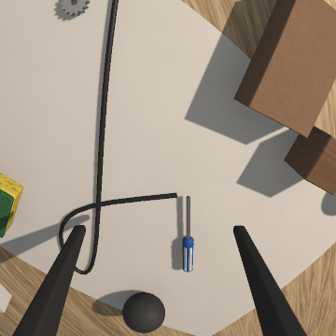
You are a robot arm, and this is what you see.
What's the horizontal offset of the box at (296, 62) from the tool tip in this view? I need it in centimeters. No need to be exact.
right: 11

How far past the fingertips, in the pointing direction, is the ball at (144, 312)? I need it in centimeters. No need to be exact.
6

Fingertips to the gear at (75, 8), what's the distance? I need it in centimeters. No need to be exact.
18

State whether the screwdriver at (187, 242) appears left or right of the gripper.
right

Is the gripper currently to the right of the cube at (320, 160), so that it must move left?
No.

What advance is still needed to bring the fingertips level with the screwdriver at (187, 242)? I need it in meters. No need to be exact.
0.09

